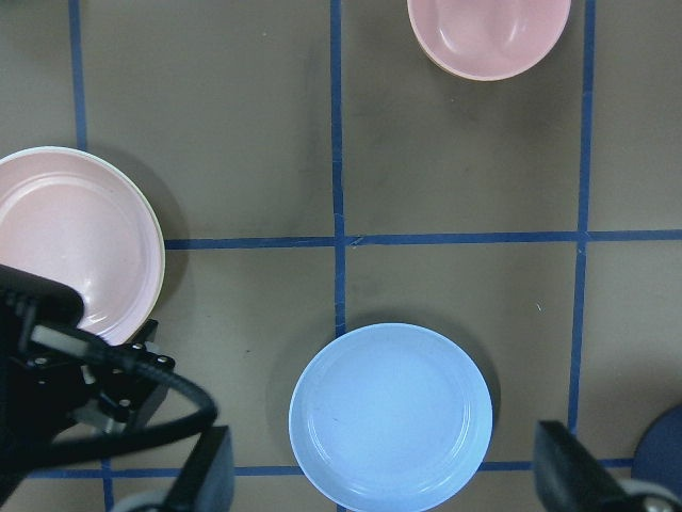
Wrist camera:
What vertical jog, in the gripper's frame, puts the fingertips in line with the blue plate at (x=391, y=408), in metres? The up/down move of the end effector in its own frame that lines it up with the blue plate at (x=391, y=408) is 0.131 m down.
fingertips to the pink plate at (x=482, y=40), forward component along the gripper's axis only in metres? Still 0.322 m.
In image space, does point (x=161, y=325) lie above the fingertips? Yes.
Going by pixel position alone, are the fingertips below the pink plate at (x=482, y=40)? Yes.
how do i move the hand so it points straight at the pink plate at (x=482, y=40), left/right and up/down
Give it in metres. Jog 0.117 m to the right and 0.232 m up.
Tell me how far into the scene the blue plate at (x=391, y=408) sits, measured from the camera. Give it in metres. The depth is 0.509 m.
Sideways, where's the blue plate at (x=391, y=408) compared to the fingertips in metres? It's 0.037 m to the right.
